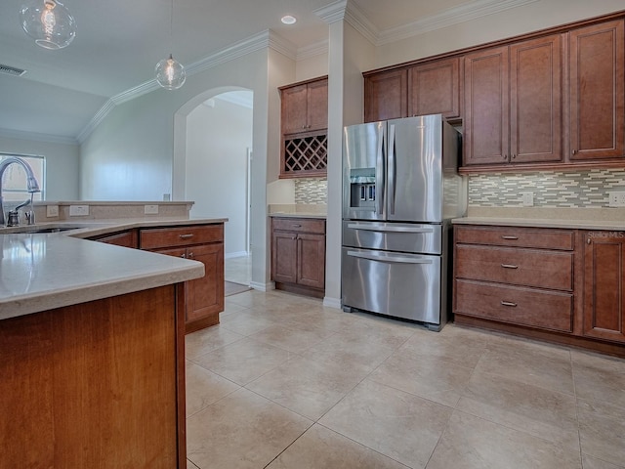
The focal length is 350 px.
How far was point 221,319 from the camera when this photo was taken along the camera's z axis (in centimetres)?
310

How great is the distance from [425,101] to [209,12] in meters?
2.36

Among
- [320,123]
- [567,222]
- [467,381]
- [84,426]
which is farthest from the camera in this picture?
[320,123]

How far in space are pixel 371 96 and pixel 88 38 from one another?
3.46 m

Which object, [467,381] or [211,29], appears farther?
[211,29]

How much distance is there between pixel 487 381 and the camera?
6.70 ft

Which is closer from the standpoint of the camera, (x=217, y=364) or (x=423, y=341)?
(x=217, y=364)

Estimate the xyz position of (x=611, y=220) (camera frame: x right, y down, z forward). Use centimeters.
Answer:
(232, -11, 275)

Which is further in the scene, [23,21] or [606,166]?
[606,166]

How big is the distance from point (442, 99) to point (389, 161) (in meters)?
0.83

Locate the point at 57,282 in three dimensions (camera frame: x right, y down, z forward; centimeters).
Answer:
(-51, 10, 70)

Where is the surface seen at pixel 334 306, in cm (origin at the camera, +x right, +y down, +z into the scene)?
(22, 72, 353)

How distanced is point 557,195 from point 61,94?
770 centimetres

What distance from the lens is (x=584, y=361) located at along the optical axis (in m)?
2.33

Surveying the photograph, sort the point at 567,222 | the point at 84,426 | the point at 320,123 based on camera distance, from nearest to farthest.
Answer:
the point at 84,426 → the point at 567,222 → the point at 320,123

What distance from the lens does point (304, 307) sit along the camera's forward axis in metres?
3.54

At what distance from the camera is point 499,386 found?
199 cm

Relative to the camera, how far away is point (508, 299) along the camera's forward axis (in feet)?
8.89

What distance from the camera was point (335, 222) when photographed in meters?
3.54

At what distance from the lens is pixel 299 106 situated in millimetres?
4098

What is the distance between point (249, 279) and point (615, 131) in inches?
155

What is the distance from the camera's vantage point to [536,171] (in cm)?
293

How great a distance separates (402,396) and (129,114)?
257 inches
